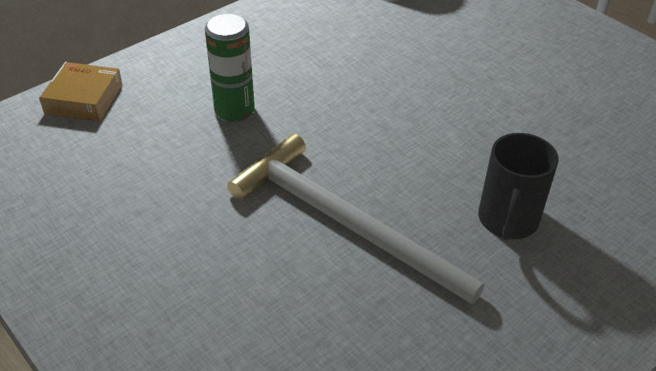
Prompt: Need the camera-distance difference: the can at (230, 67) minus the mug at (517, 186). Don't use digits.
Response: thirteen centimetres

Prompt: Estimate the distance between the camera and the box at (81, 91). Don't use digits.
Response: one hundred centimetres

Prompt: Tell me if the hammer at (350, 216) is beyond 40 centimetres from the camera.
Response: yes

Prompt: From the camera's point of view, is the spot at pixel (32, 11) more than 60 centimetres away?
Response: yes

Prompt: Work out how far the spot at pixel (252, 191) is from the camera's viewpoint. Don't use digits.
Response: ninety centimetres

Prompt: How far into the scene is the spot at pixel (423, 270), counting from the camera? Don't use digits.
Response: eighty-one centimetres

Prompt: Give me the depth of the spot at pixel (370, 71). Don't use digits.
Response: one hundred nine centimetres

